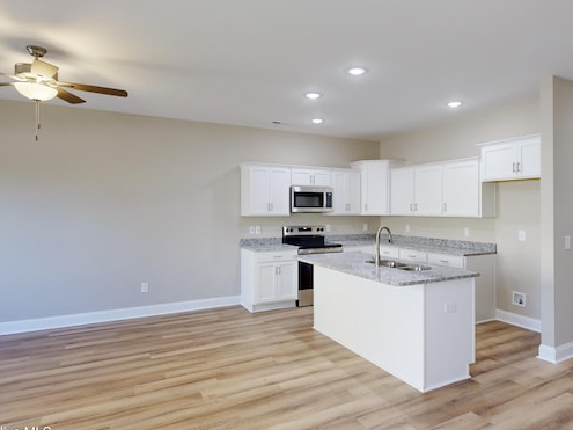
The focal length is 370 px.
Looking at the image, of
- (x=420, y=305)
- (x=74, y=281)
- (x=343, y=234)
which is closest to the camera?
(x=420, y=305)

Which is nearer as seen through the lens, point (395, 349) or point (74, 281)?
point (395, 349)

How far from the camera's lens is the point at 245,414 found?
2.73 meters

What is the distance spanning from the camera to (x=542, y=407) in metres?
2.60

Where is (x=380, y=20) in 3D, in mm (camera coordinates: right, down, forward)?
(630, -1300, 2422)

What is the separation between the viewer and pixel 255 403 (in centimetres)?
287

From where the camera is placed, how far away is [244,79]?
3.66 metres

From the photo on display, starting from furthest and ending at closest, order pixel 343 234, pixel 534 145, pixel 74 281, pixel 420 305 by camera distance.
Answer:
1. pixel 343 234
2. pixel 74 281
3. pixel 534 145
4. pixel 420 305

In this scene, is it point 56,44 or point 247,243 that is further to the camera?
point 247,243

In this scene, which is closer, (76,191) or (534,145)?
(534,145)

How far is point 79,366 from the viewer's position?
3694 millimetres

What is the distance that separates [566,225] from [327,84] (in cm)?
271

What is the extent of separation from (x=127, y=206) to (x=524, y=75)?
4856 mm

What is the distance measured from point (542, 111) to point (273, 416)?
3.58m

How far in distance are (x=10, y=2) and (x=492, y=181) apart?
4.76 metres

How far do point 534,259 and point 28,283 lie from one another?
6022 mm

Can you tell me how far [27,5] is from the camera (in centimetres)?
244

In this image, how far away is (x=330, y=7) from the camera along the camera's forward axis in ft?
7.52

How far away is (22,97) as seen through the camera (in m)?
4.55

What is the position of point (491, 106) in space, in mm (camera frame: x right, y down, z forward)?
(2487, -1320, 4300)

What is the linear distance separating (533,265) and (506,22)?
3.04 m

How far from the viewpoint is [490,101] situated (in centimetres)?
411

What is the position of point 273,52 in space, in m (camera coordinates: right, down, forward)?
(-0.10, -1.31, 3.01)
